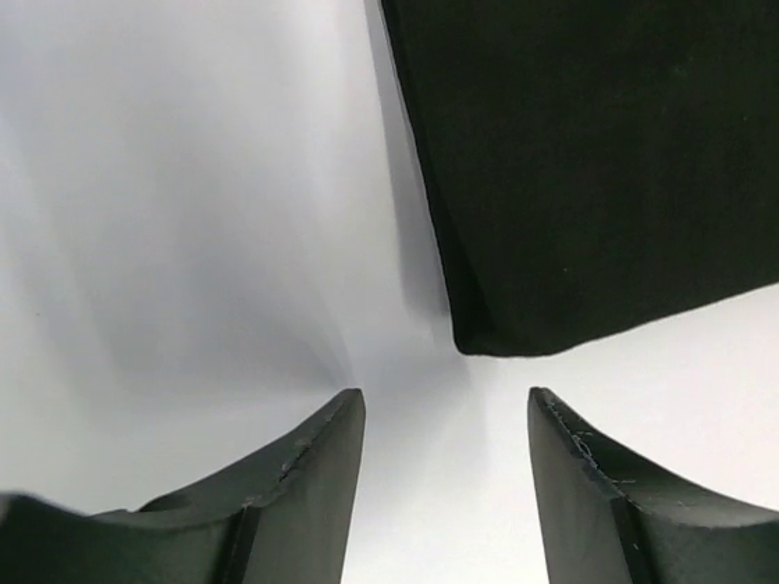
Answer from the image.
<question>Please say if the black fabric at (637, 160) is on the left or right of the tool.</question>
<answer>Right</answer>
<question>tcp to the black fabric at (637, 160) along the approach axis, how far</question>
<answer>Approximately 0.07 m</answer>
